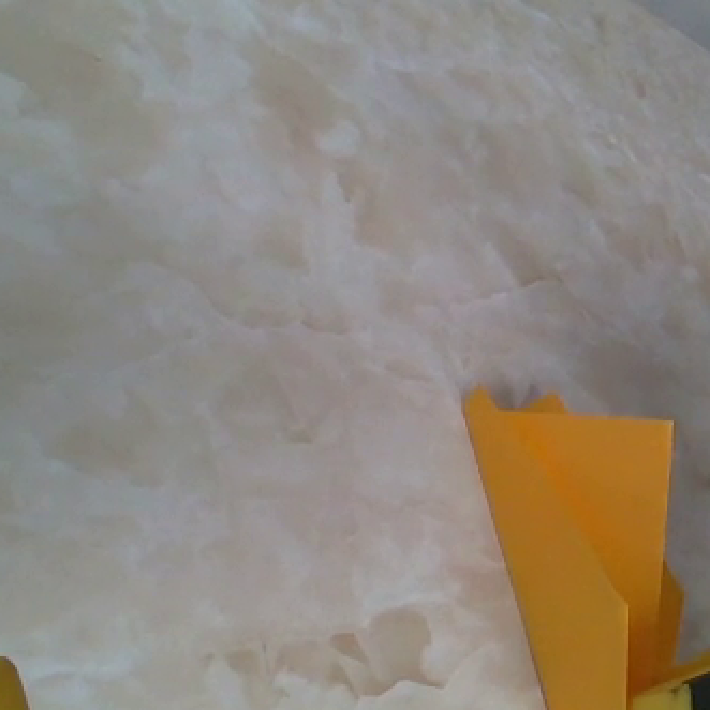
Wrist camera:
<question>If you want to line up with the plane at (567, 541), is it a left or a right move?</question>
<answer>Right, as far as I can tell.</answer>
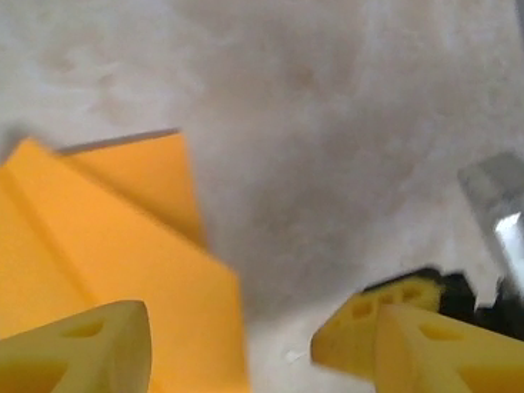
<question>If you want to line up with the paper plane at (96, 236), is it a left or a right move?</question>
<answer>Left, as far as I can tell.</answer>
